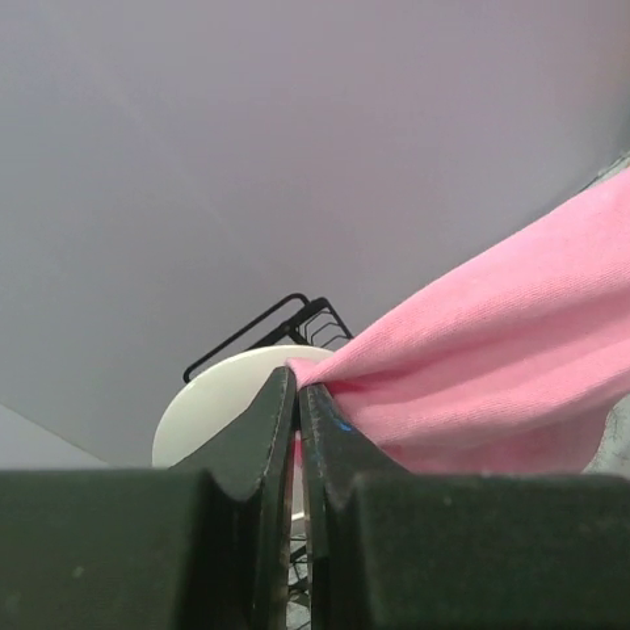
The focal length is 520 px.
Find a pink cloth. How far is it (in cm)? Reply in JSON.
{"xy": [498, 370], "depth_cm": 14.4}
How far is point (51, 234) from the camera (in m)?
0.606
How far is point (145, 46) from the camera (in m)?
0.532
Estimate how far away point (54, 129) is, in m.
0.547
